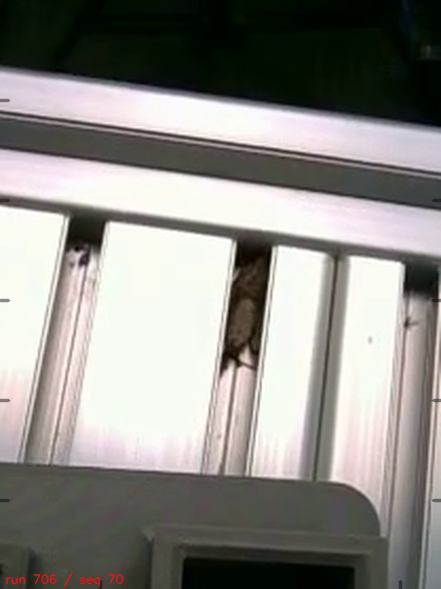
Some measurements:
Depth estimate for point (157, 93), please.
7.7 inches.

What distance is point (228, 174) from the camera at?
7.7 inches.

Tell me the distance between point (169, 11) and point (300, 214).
41.9 inches.

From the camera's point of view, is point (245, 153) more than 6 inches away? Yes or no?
Yes.

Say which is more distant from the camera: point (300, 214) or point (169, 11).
Point (169, 11).

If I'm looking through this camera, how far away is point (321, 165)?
7.6 inches.

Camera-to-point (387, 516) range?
6.9 inches.

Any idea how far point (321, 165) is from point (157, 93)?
1.6 inches.

